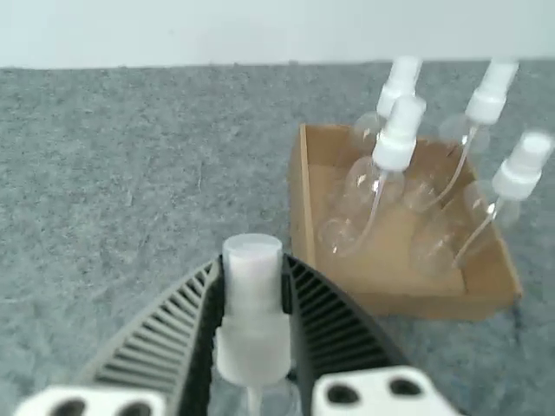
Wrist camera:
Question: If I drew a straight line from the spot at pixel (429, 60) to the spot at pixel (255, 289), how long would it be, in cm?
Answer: About 48.8 cm

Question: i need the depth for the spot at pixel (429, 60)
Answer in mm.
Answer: About 508 mm

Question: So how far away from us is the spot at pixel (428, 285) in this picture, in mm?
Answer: About 325 mm

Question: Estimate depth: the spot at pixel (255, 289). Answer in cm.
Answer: About 12.4 cm

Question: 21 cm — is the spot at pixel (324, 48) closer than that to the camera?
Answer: No

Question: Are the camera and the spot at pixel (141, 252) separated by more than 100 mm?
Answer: Yes

